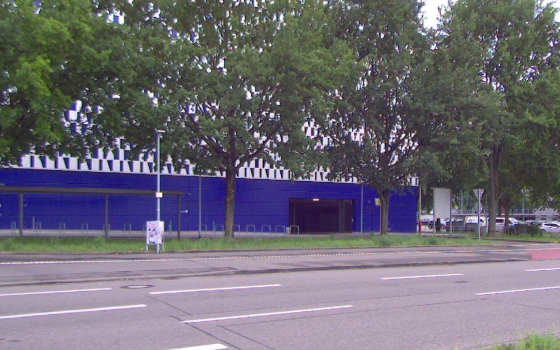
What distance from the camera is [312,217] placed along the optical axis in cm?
6691

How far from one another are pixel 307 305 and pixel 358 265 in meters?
8.28

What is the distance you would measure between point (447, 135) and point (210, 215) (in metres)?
19.7

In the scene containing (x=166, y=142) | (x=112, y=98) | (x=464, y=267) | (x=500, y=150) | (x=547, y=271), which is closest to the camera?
(x=547, y=271)

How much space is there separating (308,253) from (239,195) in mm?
22839

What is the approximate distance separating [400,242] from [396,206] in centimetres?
2570

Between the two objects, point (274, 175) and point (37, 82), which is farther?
point (274, 175)

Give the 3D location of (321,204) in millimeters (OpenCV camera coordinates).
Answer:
(4792, 3228, 57781)

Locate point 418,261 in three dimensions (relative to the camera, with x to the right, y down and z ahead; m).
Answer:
(5.04, 3.03, 18.20)

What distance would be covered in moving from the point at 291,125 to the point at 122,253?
10.7 meters

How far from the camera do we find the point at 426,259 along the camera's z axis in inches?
741

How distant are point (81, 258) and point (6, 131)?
8.67 m

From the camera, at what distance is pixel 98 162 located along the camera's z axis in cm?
3606

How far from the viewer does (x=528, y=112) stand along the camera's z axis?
36133 mm

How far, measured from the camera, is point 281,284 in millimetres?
11055

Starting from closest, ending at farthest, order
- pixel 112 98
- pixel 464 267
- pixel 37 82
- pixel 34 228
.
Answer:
pixel 464 267 < pixel 37 82 < pixel 112 98 < pixel 34 228

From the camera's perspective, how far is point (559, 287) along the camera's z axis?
33.6ft

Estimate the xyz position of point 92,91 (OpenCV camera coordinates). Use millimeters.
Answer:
(-7910, -3369, 22155)

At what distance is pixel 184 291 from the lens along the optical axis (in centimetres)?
991

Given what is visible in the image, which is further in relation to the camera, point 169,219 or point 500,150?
point 500,150

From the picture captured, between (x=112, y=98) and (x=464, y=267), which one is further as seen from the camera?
(x=112, y=98)

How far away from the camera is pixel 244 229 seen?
35579 millimetres

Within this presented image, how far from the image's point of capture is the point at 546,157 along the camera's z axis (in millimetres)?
37178
